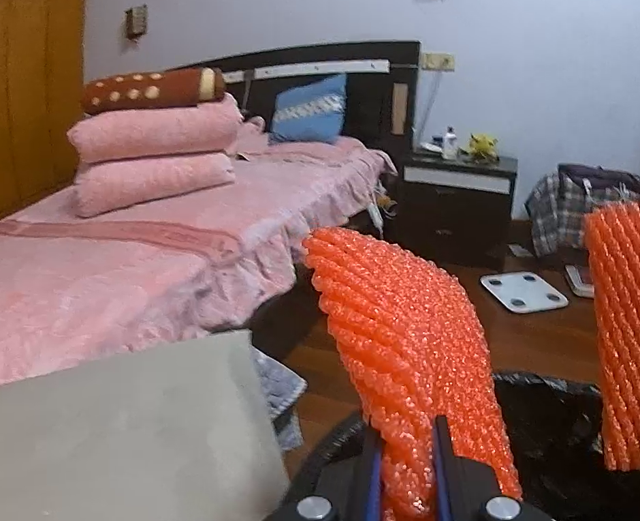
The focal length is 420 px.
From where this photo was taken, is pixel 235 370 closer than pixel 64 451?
No

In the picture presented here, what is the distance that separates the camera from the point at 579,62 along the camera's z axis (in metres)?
1.571

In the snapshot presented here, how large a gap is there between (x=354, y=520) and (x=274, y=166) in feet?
5.739

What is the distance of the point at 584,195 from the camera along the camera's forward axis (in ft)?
5.013

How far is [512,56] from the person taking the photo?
171.5 centimetres

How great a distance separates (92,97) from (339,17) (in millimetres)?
1374

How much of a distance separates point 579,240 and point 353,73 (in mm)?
1378

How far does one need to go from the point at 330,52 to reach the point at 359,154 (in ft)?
2.207

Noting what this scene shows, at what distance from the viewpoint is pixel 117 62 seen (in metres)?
2.796

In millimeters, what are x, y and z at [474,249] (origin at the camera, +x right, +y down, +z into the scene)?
(676, -60, 1761)

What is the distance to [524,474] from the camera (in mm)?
353

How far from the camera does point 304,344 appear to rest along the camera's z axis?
52.94 inches

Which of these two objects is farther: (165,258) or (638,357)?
(165,258)

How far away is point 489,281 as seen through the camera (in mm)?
1638

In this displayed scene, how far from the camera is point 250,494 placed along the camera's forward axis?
293 millimetres

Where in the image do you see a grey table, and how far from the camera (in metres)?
[64,447], 0.345 metres

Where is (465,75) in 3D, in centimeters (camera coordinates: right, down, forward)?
(66.4, -94.4, 185.2)

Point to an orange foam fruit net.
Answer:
(414,371)

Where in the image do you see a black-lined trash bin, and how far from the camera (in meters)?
(629,487), 0.246 meters

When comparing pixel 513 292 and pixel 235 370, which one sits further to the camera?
pixel 513 292
